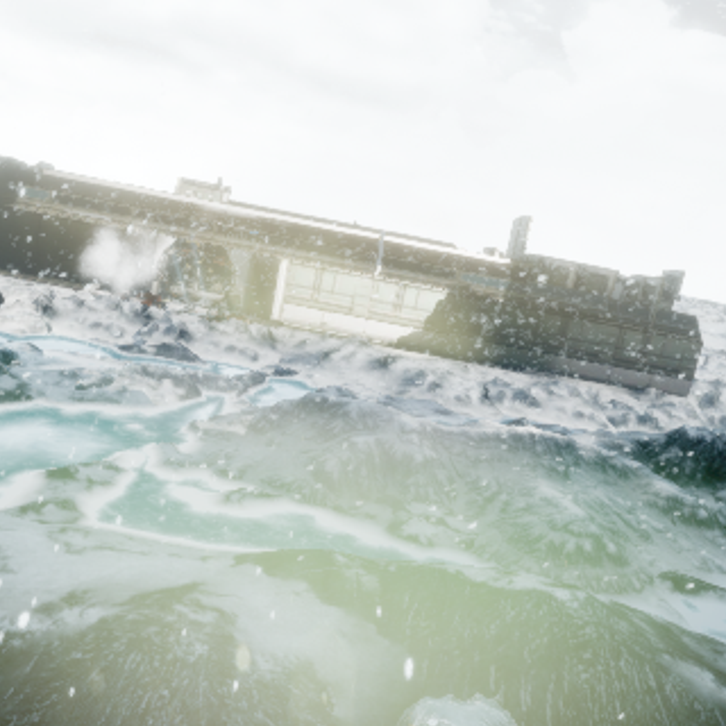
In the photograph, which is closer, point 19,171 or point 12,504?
point 12,504

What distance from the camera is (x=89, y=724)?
21.2 feet

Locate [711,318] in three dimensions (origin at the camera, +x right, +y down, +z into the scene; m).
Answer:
(25.28, -3.17, 53.87)

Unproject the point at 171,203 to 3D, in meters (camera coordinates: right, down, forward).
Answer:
(-8.82, -7.29, 32.98)

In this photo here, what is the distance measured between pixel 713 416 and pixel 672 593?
60.5ft

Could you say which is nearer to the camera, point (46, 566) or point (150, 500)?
point (46, 566)

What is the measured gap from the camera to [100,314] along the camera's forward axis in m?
26.7

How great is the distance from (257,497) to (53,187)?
2466 cm

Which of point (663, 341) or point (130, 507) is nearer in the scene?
point (130, 507)

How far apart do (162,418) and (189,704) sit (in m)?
11.9

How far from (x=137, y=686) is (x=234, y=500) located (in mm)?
6443

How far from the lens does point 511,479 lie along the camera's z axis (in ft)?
50.8

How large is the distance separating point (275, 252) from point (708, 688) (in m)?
25.3

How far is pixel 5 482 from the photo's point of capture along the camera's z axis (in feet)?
40.7

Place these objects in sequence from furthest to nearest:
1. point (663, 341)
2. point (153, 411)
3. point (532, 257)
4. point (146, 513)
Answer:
point (532, 257) → point (663, 341) → point (153, 411) → point (146, 513)

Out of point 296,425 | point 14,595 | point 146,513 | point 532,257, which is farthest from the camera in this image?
point 532,257

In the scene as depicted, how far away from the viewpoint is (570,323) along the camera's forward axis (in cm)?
3154

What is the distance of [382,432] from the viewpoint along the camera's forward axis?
15.9 m

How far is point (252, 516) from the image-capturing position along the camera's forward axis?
42.8 ft

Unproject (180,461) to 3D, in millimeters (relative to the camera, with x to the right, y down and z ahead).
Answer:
(-3716, 2012, 14557)

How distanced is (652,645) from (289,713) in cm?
482

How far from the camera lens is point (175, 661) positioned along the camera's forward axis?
7.10 m

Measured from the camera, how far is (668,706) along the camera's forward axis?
826cm
